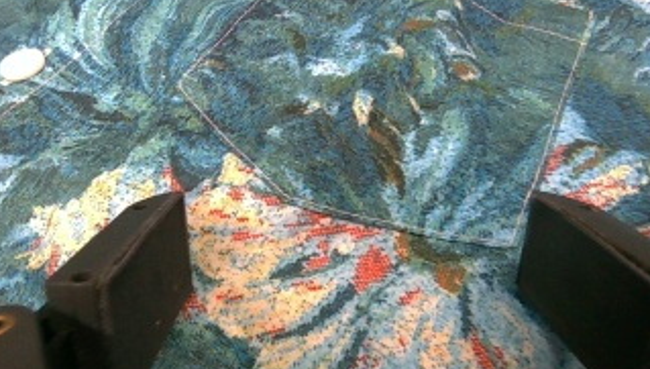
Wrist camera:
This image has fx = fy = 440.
Query: What is the Euclidean distance between the spot at pixel [327, 227] and the spot at pixel [365, 243] (millimeters)? Number only.
Result: 10
Query: What is the Euclidean distance between the spot at pixel [300, 107] and the spot at pixel [461, 233] (millimeters)? Number only.
Result: 56
Query: What is the Euclidean distance between the spot at pixel [233, 219] and the spot at pixel [302, 319] (millimeters)? Number only.
Result: 30
